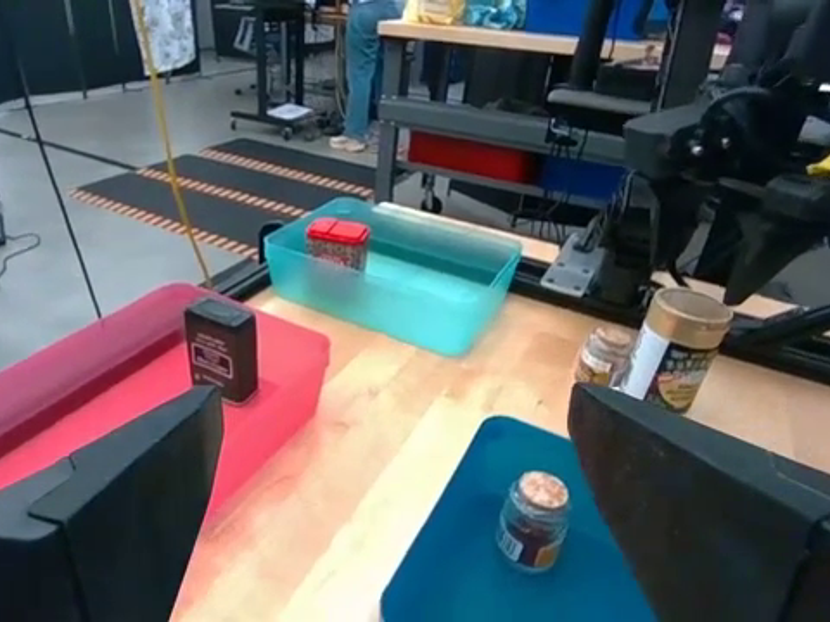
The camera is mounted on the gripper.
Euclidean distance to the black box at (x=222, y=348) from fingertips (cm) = 37.5
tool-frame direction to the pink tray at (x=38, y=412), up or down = down
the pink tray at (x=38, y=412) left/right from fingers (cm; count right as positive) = -25.0
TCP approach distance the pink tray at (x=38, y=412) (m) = 0.297
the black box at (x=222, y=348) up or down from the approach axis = down
